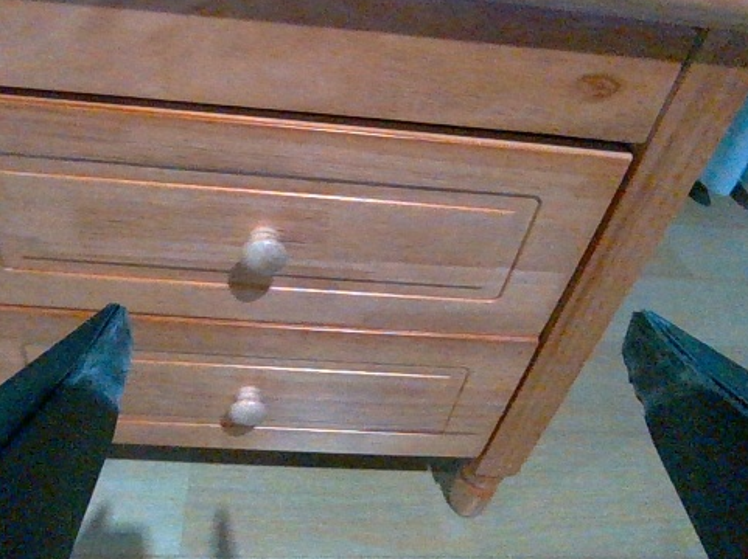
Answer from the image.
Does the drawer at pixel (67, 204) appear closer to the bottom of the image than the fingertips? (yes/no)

No

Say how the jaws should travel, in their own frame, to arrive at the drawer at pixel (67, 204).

Left by 0.140m, down by 0.092m and forward by 0.200m

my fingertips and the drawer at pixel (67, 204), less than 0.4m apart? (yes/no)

Yes

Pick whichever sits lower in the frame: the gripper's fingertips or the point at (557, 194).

The gripper's fingertips

